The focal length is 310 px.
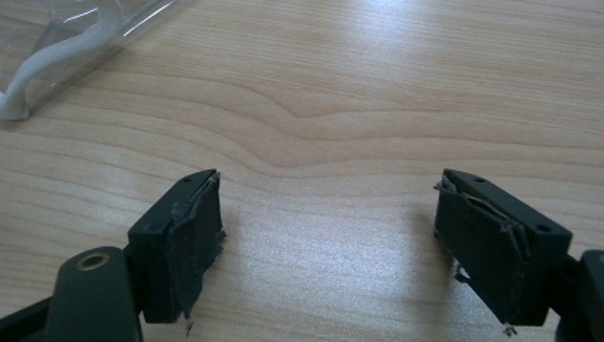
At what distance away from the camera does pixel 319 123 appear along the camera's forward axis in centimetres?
13.6

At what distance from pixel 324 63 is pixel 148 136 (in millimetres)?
88

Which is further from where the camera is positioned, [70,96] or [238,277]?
[70,96]

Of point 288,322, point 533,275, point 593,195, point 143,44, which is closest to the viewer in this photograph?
point 533,275

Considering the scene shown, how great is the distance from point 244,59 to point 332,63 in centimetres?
4.4

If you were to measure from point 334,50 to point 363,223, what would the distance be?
0.301ft

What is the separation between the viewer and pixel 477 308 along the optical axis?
0.10 metres

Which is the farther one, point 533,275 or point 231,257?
point 231,257

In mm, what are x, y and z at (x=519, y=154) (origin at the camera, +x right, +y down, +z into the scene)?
(91, -7, 128)

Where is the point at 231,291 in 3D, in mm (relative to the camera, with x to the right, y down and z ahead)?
(-23, 40, 103)

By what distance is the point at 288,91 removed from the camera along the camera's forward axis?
0.14 meters

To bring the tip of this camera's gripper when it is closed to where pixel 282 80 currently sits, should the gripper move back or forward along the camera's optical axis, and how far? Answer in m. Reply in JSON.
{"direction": "forward", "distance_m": 0.036}

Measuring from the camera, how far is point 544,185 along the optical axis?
0.12m

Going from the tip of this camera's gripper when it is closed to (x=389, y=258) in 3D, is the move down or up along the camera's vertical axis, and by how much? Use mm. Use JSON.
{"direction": "down", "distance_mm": 24}

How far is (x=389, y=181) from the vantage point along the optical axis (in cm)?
12.2

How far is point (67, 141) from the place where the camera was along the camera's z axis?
0.13 metres

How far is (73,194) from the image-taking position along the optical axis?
12.0 cm

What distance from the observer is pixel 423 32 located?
6.46 inches

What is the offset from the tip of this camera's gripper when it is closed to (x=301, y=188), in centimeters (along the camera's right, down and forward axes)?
(-0.9, 0.0, 0.8)

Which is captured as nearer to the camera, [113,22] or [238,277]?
[238,277]

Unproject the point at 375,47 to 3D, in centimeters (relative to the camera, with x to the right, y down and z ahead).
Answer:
(3.8, -6.3, 15.8)

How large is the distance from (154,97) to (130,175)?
41 millimetres

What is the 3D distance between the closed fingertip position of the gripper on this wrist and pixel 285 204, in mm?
17

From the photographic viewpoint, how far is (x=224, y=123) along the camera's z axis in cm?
13.6

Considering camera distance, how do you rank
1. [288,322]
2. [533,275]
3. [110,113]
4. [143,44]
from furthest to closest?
[143,44] → [110,113] → [288,322] → [533,275]

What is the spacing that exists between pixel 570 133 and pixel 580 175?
2.2 centimetres

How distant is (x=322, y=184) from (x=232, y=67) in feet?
0.25
